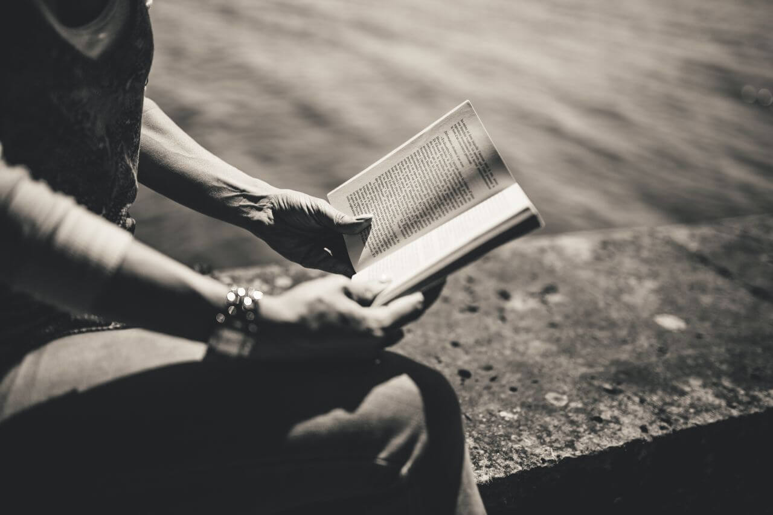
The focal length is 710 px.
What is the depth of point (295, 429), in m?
0.578
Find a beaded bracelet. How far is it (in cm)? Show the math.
Pixel: (237, 322)
Edges: (227, 353), (247, 288)
Apparent size = √((247 − 227)² + (353 − 288)²) = 68 px
Real size ≈ 5.5 cm
Distance from the camera = focal length × real size / apparent size = 710 × 5.5 / 68 = 57.4 cm
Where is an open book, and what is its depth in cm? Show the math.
Pixel: (433, 206)
Edges: (352, 261), (501, 159)
Apparent size = √((501 − 352)² + (261 − 159)²) = 181 px
Real size ≈ 19.2 cm
Distance from the camera = focal length × real size / apparent size = 710 × 19.2 / 181 = 75.3 cm
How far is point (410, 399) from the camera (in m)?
0.614
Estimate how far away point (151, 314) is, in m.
0.558
